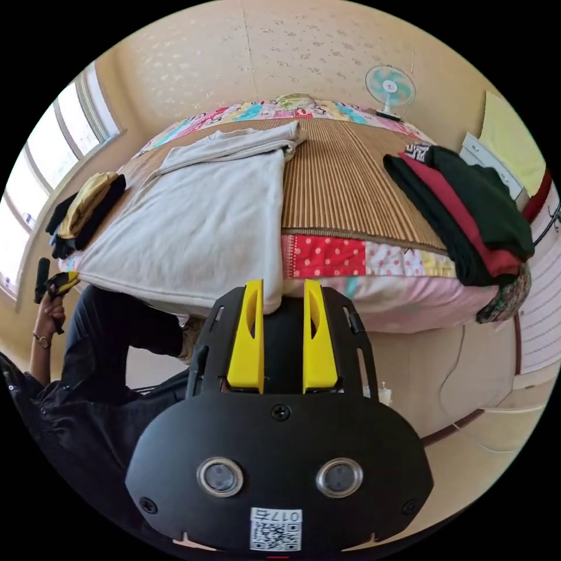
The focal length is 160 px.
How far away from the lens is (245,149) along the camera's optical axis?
1.340 feet

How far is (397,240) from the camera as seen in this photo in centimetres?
26.6

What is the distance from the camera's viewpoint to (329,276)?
0.265 metres

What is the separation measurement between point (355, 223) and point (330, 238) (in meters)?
0.067

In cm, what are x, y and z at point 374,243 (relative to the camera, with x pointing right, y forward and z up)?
(17.7, 26.5, 7.9)

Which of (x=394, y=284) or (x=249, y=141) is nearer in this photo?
(x=394, y=284)

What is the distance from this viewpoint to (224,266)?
10.91 inches

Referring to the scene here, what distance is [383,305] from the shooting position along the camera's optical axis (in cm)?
29.6

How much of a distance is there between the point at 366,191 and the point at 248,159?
0.359 meters

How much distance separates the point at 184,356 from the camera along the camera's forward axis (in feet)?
2.661

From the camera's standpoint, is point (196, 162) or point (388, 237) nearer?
point (388, 237)

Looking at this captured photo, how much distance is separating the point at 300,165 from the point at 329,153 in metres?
0.149

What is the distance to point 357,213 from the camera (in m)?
0.294

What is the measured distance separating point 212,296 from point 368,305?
0.304m

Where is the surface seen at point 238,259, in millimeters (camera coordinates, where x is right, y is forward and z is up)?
(-70, 275, 47)

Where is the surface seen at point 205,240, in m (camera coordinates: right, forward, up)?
(-0.139, 0.288, 0.089)

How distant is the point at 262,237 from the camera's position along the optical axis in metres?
0.275

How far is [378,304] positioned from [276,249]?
230 mm

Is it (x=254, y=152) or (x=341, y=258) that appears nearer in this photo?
(x=341, y=258)

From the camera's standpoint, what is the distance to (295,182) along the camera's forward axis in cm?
34.6

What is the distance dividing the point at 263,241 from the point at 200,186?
0.293m
